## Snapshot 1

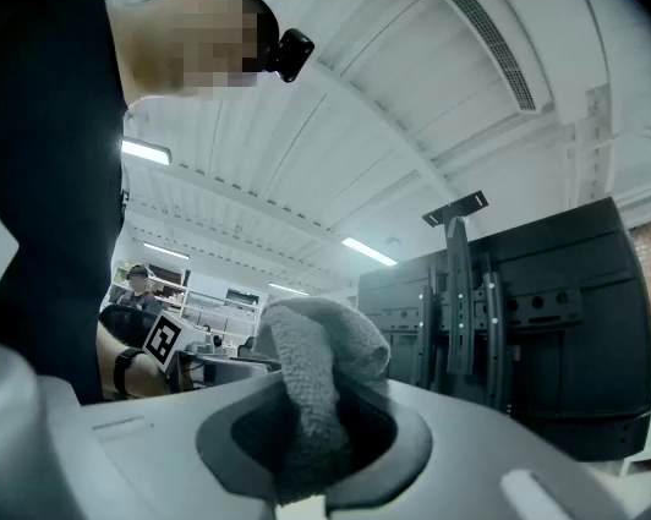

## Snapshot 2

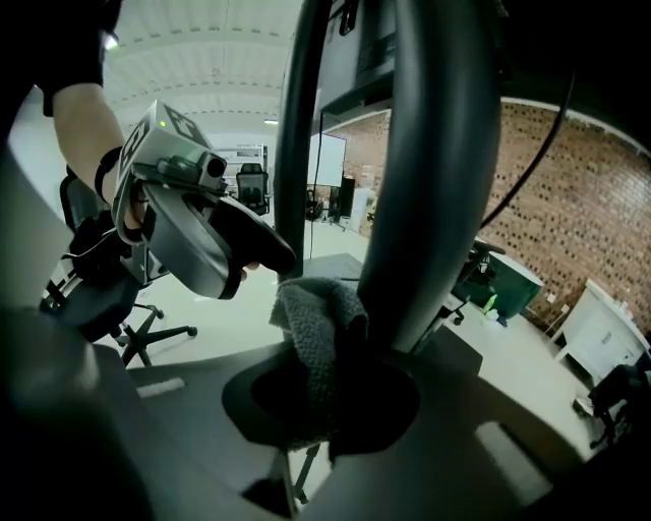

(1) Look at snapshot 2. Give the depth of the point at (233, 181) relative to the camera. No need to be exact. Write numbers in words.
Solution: One hundred forty-five inches.
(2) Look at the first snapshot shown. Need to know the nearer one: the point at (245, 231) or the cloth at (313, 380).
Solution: The cloth at (313, 380).
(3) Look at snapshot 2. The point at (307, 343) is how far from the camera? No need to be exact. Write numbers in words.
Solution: Three inches.
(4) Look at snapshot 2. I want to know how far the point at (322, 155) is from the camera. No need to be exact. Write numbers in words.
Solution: Ninety-three inches.
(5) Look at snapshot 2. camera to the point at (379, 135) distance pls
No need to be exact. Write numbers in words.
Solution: Ninety-eight inches.
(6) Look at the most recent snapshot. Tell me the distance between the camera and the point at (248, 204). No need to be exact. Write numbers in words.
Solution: Ninety-one inches.
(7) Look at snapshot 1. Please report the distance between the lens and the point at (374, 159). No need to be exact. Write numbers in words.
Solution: Sixty-five inches.
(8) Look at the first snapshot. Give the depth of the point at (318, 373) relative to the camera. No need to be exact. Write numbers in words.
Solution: Three inches.
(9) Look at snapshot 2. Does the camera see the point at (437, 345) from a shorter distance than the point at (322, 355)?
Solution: No.
